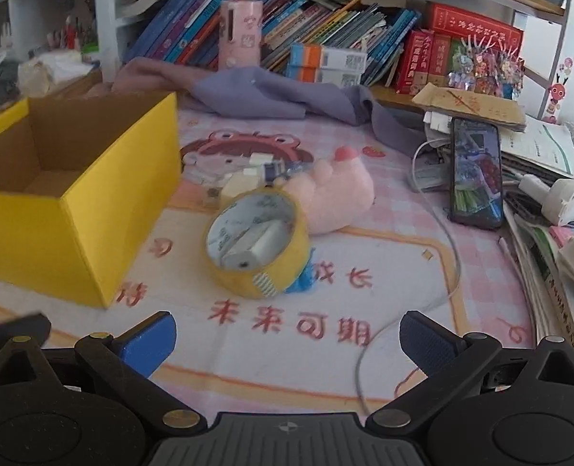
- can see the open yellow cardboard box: 1
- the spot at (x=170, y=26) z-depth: 67.7 cm
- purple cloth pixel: (x=278, y=98)
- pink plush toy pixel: (x=336, y=193)
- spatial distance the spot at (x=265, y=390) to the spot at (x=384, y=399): 8.9 cm
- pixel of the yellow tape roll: (x=269, y=284)
